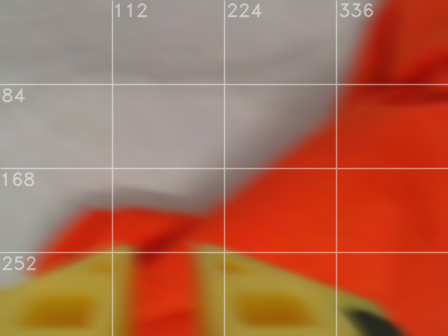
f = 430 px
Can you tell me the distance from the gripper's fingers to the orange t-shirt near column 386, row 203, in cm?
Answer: 15.8 centimetres from the fingertips.
